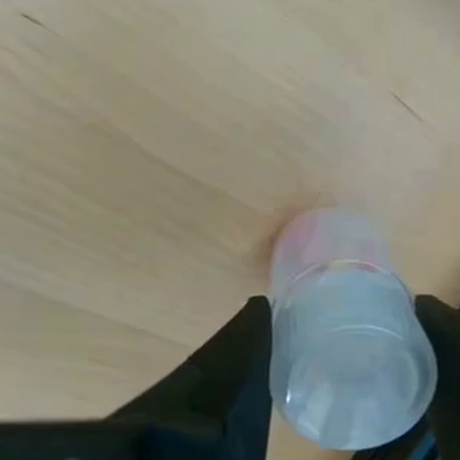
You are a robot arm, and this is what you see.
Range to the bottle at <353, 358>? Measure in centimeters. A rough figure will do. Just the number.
8
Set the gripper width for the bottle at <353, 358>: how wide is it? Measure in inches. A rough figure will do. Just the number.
1
